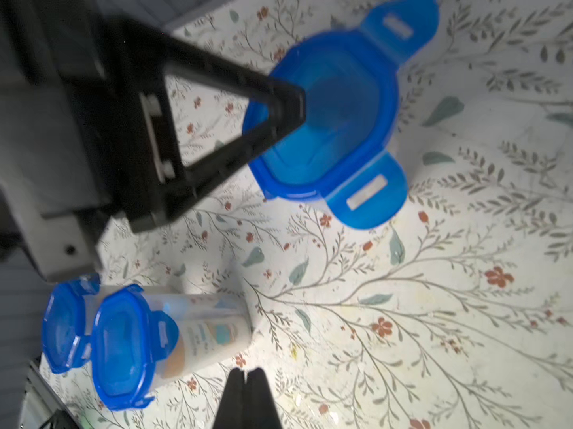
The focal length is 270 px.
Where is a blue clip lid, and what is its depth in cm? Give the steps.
Location: (133, 336)
Edges: (104, 403), (147, 303)
Size in the image = √((147 − 104)² + (403 − 303)²) = 109 px
Actual size ≈ 8.2 cm
Depth = focal length × actual size ÷ size in the image = 270 × 8.2 ÷ 109 = 20.3 cm
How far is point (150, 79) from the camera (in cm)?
8.9
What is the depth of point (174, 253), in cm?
41.9
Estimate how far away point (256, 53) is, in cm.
37.6
